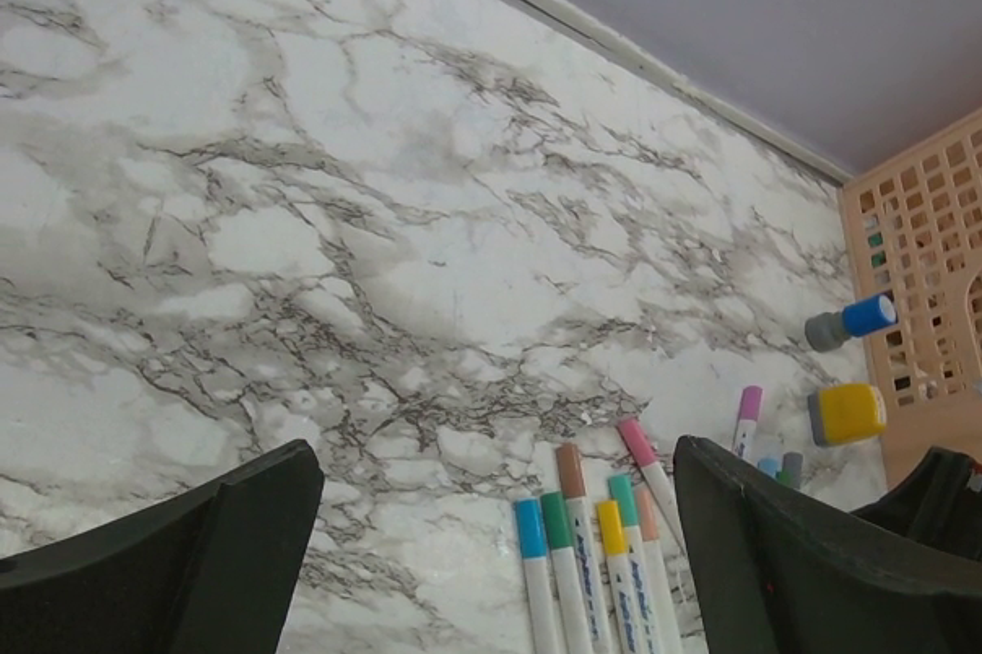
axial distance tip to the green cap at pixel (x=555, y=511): 8 centimetres.
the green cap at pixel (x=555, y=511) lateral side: Right.
